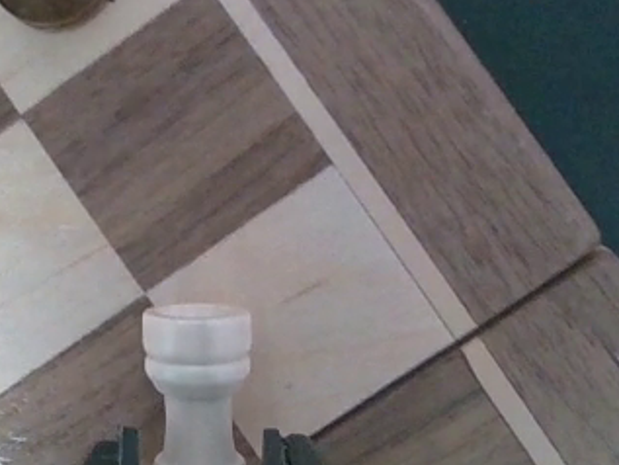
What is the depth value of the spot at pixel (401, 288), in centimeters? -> 10.5 cm
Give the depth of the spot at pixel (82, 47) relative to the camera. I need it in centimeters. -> 9.9 cm
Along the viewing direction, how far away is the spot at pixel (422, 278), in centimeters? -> 10.5 cm
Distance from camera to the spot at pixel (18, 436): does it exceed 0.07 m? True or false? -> True
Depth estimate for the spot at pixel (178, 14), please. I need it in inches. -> 4.0 in
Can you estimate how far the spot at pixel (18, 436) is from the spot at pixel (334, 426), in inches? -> 1.7 in
